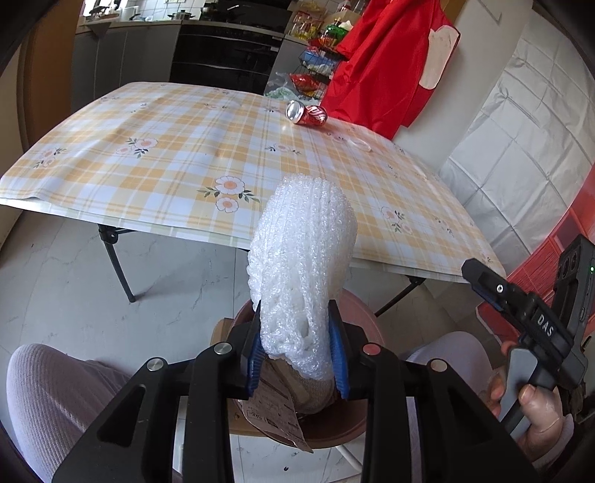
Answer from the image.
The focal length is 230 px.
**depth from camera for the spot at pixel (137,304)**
Approximately 56.0 centimeters.

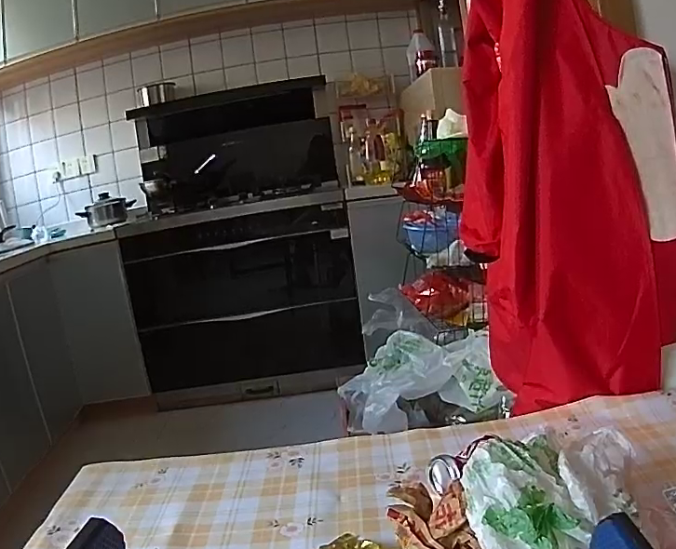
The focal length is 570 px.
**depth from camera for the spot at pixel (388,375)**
Approximately 150.2 centimeters.

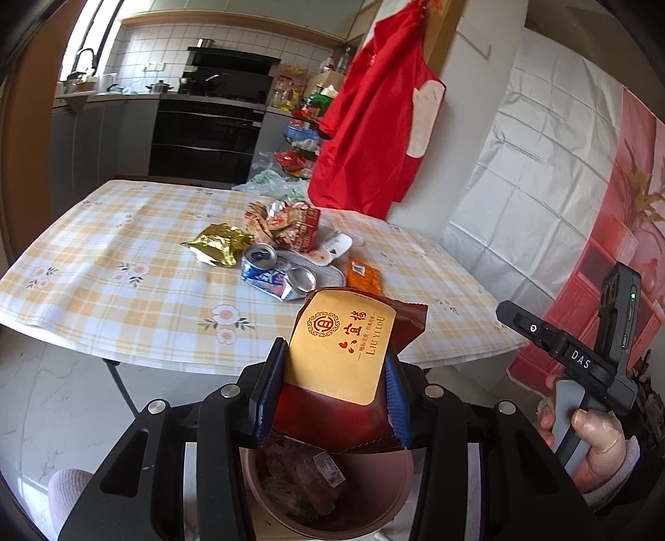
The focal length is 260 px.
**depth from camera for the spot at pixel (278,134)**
Approximately 178.0 centimeters.

